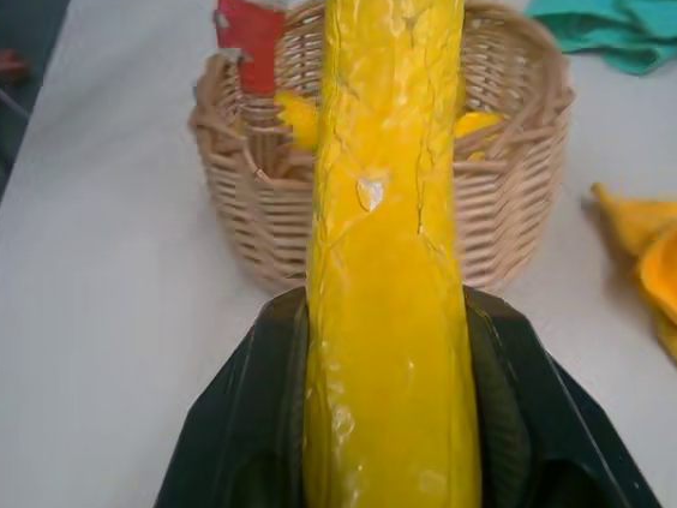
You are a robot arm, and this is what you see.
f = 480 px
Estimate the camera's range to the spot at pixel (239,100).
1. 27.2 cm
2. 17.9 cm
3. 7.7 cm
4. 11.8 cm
1
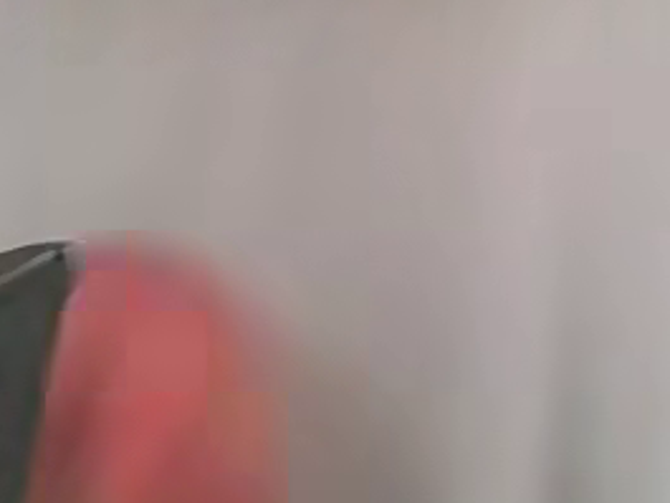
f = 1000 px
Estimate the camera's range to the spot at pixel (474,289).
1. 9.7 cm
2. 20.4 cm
2
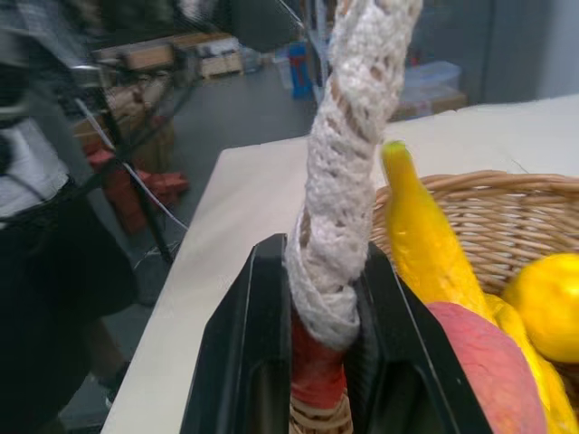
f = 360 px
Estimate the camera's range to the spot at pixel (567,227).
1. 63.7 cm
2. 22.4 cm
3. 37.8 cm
2
